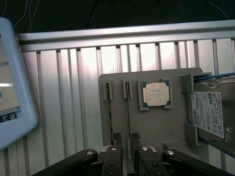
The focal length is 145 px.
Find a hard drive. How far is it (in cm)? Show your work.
Position in the image: (211, 113)
Edge pixels: (212, 78), (212, 145)
Apparent span = 145 - 78 = 67 px
Actual span ≈ 10.0 cm
Distance from the camera = focal length × actual span / apparent span = 145 × 10.0 / 67 = 21.6 cm
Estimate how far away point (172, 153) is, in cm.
9.6
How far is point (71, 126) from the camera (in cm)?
28.8
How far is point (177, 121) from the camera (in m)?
0.284
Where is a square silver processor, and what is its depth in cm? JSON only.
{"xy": [156, 94], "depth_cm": 27.0}
